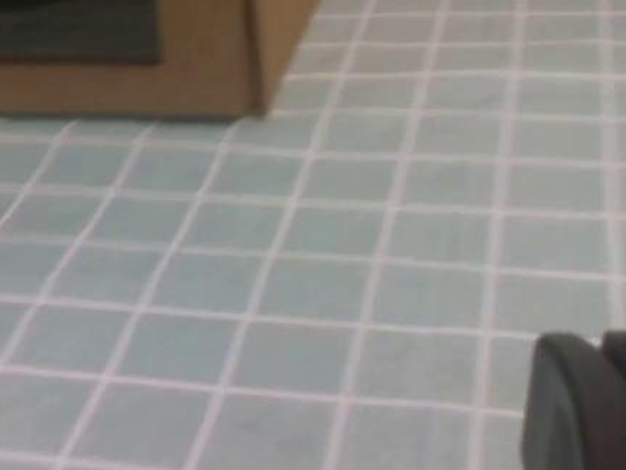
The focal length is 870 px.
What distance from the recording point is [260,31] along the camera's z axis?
47.0 cm

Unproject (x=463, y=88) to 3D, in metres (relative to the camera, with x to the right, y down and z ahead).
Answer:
(0.085, -0.083, 0.503)

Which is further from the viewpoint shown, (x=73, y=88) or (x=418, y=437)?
(x=73, y=88)

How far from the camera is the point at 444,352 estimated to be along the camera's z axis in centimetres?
34.4

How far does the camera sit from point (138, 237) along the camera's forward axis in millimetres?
415

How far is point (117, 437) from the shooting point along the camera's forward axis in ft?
1.051

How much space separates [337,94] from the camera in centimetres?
50.8

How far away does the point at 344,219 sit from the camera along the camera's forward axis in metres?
0.415

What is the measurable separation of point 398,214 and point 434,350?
0.089 metres

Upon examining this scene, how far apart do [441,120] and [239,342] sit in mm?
190

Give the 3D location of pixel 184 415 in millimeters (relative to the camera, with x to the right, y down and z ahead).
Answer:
(-49, 68, 327)

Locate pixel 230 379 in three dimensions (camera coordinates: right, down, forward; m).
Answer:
(-0.032, 0.057, 0.339)

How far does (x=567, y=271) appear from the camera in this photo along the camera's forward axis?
376 millimetres

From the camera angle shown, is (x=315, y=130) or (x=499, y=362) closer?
(x=499, y=362)

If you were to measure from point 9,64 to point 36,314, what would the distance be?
18.6cm

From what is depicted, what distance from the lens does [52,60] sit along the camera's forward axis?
0.488m

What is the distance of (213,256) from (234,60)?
0.420 feet

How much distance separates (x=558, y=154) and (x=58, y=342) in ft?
0.846

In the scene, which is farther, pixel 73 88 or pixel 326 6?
pixel 326 6

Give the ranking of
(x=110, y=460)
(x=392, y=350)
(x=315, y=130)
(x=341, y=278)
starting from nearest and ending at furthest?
(x=110, y=460) < (x=392, y=350) < (x=341, y=278) < (x=315, y=130)

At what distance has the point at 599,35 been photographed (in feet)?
1.768

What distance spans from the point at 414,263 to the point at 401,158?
3.30 inches

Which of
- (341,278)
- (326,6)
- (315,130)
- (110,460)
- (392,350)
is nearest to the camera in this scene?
(110,460)
